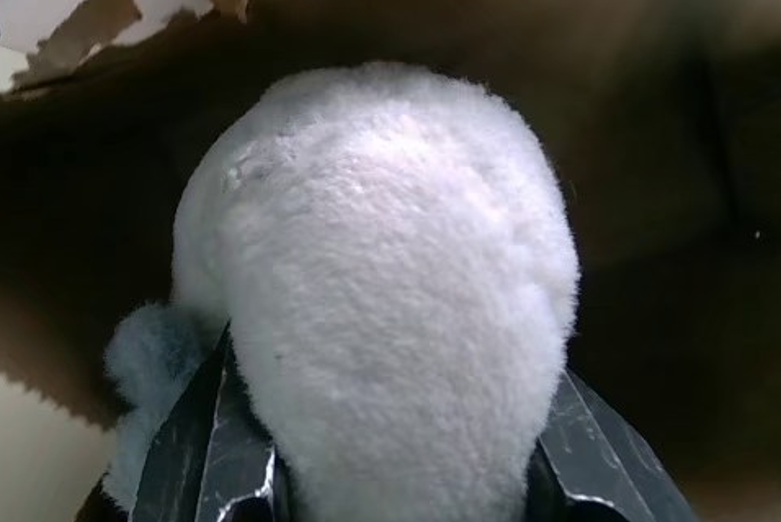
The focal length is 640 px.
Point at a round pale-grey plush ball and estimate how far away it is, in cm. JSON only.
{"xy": [381, 311], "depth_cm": 6.0}
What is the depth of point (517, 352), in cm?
6.1
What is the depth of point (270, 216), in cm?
6.5
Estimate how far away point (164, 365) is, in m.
0.091
